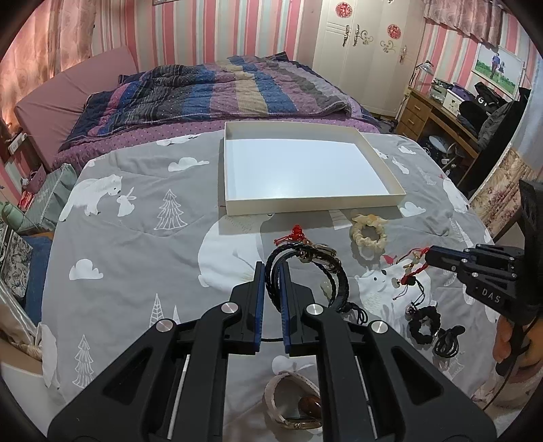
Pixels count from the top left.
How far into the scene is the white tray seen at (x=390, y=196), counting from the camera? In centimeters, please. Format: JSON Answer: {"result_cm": 33.1}
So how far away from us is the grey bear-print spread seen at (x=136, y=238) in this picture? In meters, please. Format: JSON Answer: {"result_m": 0.262}
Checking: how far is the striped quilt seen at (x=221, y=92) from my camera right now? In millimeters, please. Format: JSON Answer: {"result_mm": 1171}
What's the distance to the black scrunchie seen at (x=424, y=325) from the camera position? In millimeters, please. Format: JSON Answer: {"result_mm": 218}
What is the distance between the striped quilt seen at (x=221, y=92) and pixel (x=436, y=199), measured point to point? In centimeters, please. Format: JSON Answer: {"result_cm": 131.6}
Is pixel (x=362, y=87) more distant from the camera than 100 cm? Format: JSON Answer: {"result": true}
